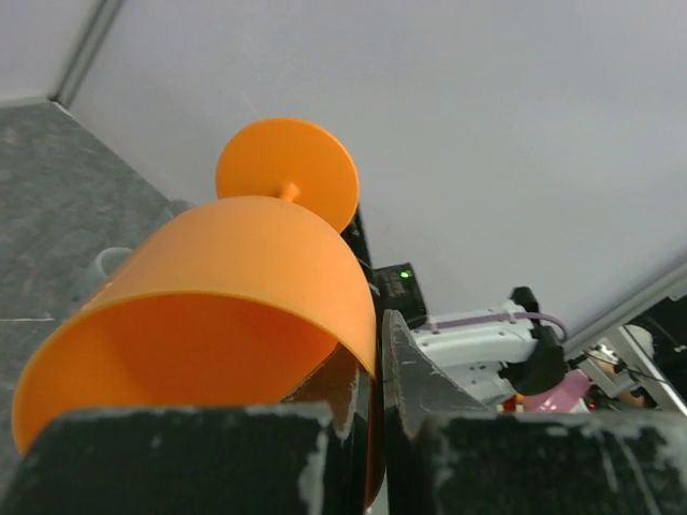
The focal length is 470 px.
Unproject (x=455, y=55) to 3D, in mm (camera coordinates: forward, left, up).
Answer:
(716, -178, 320)

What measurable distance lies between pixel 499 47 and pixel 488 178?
20.6 cm

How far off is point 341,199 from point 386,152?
0.590 m

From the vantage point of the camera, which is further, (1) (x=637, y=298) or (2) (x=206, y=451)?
(1) (x=637, y=298)

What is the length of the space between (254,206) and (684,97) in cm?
78.0

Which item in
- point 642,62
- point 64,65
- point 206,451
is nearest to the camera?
point 206,451

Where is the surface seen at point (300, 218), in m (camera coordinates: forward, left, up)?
(0.135, 0.012, 0.011)

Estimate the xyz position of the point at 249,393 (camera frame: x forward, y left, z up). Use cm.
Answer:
(15.7, 3.1, -4.5)

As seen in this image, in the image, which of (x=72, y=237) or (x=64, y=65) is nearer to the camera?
(x=72, y=237)

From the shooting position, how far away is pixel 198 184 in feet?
3.051

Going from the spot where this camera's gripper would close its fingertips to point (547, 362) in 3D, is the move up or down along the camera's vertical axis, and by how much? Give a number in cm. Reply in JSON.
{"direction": "down", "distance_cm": 10.5}

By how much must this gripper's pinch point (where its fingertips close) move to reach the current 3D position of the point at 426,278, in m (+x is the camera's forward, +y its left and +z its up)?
(0.728, -0.148, -0.021)

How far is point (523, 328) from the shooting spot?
0.519 metres

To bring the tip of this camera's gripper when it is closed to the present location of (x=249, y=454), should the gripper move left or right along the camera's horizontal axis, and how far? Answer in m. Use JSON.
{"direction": "left", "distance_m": 0.019}

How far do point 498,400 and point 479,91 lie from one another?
0.476 m

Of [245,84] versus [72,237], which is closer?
[72,237]

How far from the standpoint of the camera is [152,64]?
0.859m

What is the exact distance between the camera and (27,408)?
0.106m

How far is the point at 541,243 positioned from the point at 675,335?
0.469 m

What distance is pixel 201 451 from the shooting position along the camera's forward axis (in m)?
0.033

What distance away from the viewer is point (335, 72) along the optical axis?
30.64 inches

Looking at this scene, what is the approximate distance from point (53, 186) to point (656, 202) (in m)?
0.964

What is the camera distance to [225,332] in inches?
6.25

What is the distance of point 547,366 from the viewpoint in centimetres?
52.8

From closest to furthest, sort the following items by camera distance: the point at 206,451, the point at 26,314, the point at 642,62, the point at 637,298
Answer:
the point at 206,451
the point at 26,314
the point at 642,62
the point at 637,298

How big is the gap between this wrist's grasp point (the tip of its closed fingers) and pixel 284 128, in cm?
12.8

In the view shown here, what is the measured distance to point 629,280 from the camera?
0.778 meters
